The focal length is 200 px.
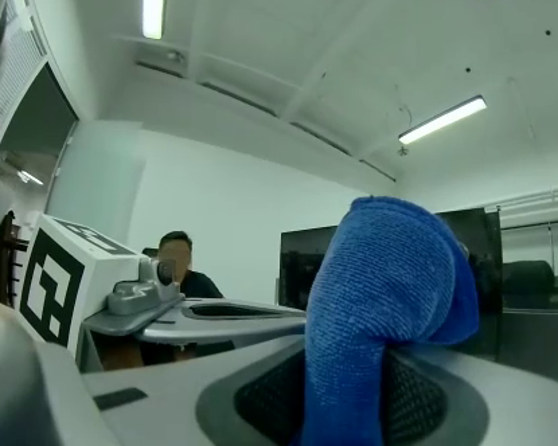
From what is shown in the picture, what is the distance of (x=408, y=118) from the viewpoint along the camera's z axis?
2506 millimetres

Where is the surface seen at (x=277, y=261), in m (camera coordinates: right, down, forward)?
(-0.026, 0.483, 2.588)

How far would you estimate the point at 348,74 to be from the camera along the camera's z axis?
7.151ft

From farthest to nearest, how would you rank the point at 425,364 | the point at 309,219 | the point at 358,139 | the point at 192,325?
the point at 358,139, the point at 309,219, the point at 192,325, the point at 425,364

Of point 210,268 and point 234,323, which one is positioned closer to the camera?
point 234,323

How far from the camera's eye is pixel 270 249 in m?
2.60

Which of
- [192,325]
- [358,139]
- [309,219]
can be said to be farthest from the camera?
[358,139]

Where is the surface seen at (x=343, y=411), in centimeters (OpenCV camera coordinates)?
(2.1, 7.9, 6.2)

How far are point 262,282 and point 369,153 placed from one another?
111.63 inches

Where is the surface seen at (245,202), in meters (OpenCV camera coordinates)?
(-0.423, -0.260, 2.627)

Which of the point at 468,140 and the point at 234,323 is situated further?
the point at 468,140

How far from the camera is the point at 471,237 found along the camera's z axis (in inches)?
9.73

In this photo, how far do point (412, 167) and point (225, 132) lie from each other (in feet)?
11.71

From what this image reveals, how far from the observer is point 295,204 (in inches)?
112.87

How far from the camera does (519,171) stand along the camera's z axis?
59.24 inches

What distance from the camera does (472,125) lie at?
1.97 metres

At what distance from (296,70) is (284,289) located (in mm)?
2824

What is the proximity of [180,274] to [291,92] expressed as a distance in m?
2.83

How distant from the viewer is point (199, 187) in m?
2.47

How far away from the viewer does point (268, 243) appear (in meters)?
2.61

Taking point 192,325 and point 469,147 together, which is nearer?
point 192,325

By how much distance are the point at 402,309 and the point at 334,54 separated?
2645mm

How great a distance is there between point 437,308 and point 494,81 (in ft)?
10.58
